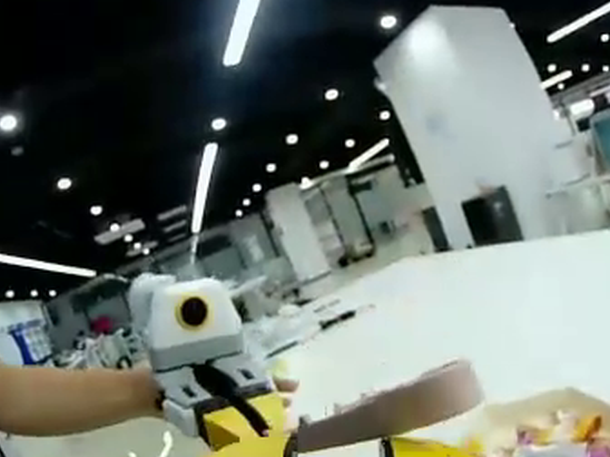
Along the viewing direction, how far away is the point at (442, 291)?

The range from the camera to the point at (442, 291) is 1137mm.

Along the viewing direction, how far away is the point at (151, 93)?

From where the picture was taken, the point at (151, 93) is about 3282mm away.

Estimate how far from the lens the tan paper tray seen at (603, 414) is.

The distance from the camera to the tan paper tray seen at (603, 414) is 278mm.

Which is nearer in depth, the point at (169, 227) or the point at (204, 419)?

Comparing the point at (169, 227) with the point at (204, 419), the nearer to the camera is the point at (204, 419).

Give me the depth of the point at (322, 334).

The camera is separated from the point at (322, 334) by 1214mm.

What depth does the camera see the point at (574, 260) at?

The distance between the lens and the point at (574, 260) is 835mm.

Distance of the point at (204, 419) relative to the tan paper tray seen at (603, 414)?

The estimated distance from the point at (204, 419) to the tan paper tray seen at (603, 414) is 390mm.

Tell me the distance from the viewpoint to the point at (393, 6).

In camera coordinates, the point at (393, 6) has a depth of 3084mm.

